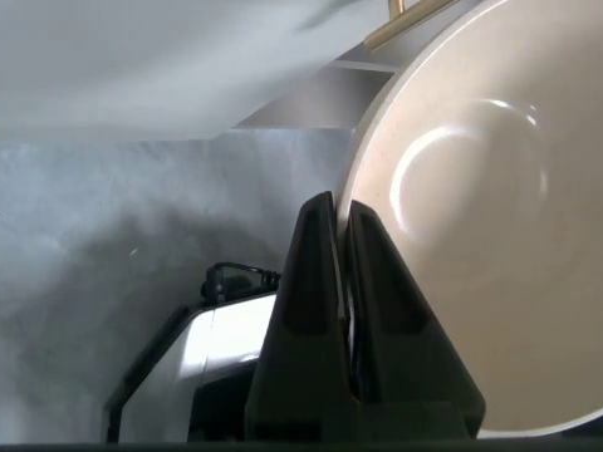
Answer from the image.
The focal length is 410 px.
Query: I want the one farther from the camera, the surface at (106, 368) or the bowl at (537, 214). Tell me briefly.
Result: I think the surface at (106, 368).
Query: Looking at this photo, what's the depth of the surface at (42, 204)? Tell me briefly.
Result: 0.636 meters or so.
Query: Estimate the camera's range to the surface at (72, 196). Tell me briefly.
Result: Maybe 0.657 meters.
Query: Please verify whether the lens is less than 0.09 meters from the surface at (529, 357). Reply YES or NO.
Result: NO
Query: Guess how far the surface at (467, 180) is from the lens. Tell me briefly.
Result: About 0.181 meters.
